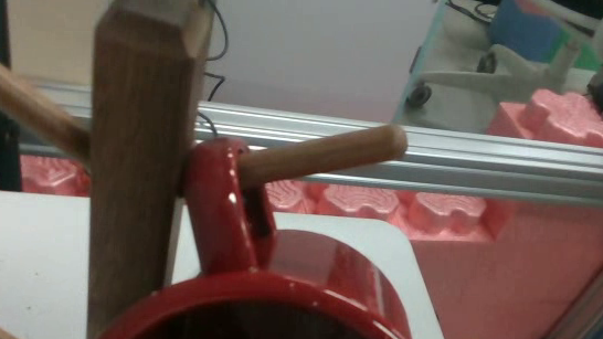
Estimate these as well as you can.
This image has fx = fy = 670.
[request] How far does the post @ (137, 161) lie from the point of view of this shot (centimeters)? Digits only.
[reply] 16.6
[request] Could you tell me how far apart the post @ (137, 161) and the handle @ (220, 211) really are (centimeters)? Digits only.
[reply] 2.4
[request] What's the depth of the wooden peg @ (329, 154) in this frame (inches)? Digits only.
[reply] 6.8
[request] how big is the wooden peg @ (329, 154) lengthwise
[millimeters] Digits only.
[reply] 45
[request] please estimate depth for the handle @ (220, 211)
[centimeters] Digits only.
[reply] 16.5
